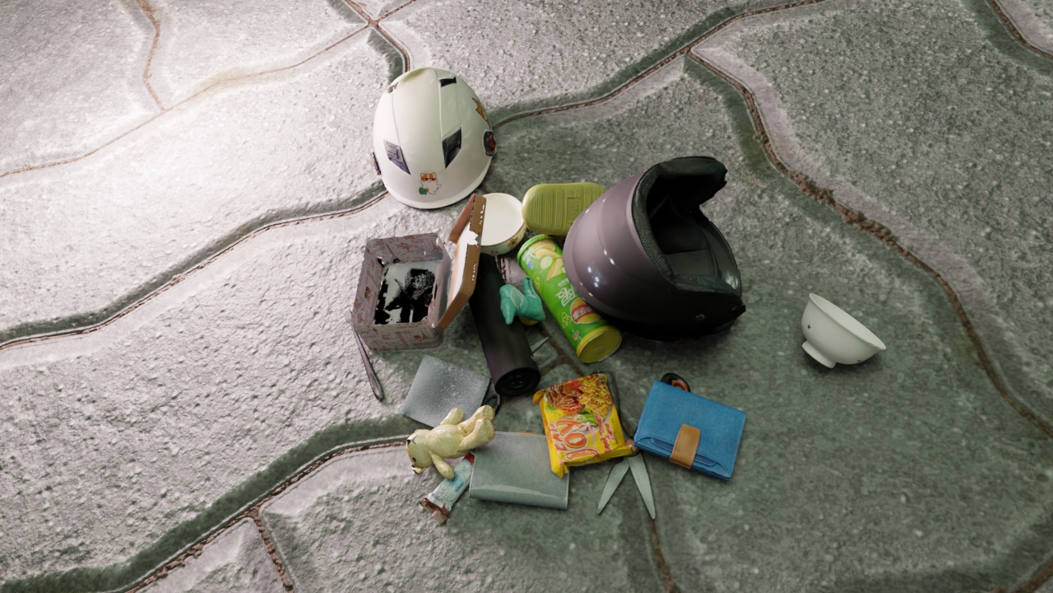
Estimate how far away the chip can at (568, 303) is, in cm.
114.3
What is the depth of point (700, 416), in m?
0.97
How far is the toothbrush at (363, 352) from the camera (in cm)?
118.5
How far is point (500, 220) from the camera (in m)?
1.22
